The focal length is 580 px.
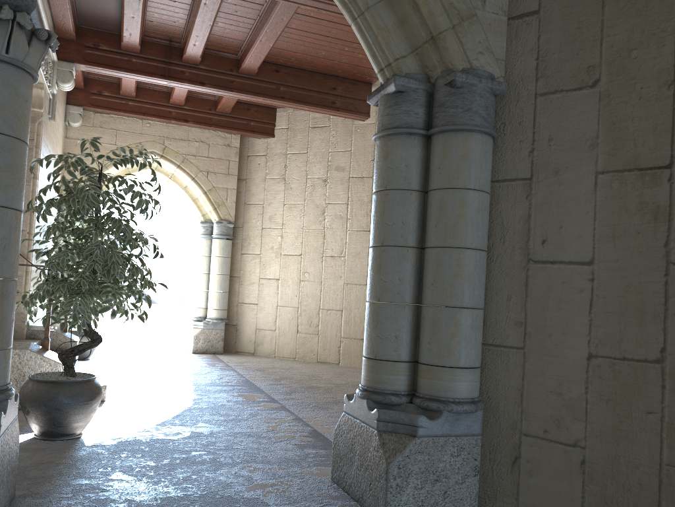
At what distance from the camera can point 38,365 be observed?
3.73 meters

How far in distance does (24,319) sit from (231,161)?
3573mm

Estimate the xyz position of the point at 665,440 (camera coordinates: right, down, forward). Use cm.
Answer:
(111, 54, 198)

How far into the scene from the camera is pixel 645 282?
205 cm

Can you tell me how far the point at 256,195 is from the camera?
794 centimetres

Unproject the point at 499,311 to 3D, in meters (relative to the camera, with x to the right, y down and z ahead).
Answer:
(0.66, 0.13, 2.40)

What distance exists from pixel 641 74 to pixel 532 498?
5.33 ft

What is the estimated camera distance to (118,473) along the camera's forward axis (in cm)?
257

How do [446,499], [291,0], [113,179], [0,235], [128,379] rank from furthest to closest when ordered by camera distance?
[128,379], [291,0], [113,179], [446,499], [0,235]

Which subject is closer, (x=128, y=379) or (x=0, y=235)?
(x=0, y=235)

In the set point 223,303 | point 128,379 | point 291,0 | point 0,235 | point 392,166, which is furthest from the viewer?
point 223,303

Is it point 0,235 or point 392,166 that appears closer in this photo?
point 0,235

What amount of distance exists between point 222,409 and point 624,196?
9.77 feet

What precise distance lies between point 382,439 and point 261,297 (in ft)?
18.8

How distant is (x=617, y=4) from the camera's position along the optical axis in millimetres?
2168

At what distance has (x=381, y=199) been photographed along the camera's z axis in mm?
2419

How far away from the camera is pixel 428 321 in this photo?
2.31 metres

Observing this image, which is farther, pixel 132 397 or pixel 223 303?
pixel 223 303

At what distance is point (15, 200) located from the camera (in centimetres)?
193

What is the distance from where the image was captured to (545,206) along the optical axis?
2300 mm

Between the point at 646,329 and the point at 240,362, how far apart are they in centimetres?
549

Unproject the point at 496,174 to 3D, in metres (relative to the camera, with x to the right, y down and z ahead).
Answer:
(0.66, -0.44, 2.45)

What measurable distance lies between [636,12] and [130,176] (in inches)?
260
